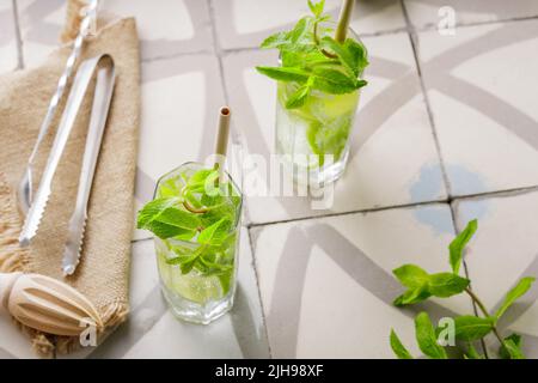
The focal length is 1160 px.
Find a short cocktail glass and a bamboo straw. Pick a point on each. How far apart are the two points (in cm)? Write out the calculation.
Short cocktail glass: pixel (213, 266), depth ≈ 85.1 cm
Bamboo straw: pixel (222, 139), depth ≈ 79.1 cm
Difference across the image ≈ 9.0 cm
Depth difference = 85.1 - 79.1 = 6.0 cm
Distance = √(difference across the image² + depth difference²) = √(9.0² + 6.0²) = 10.8 cm
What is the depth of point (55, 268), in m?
0.93
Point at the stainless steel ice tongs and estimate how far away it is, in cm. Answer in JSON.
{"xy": [89, 153], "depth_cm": 97.2}
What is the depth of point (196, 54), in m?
1.04
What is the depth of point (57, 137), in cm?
96.7
